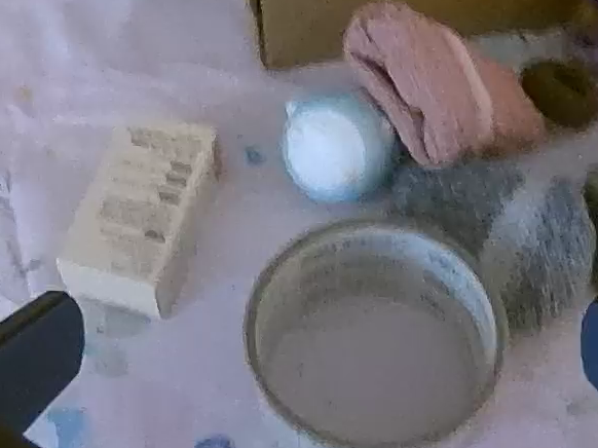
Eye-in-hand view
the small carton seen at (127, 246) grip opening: 44 mm
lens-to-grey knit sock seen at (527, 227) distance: 257 mm
